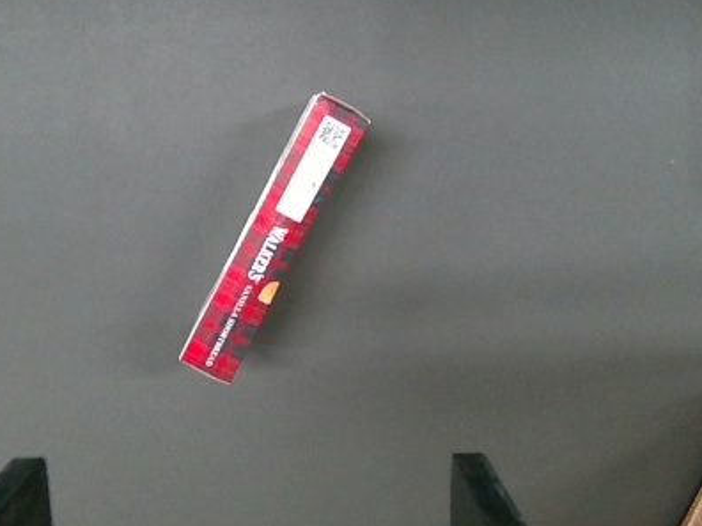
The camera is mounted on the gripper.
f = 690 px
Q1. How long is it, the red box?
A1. 8.5 in

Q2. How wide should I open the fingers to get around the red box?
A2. 1.5 in

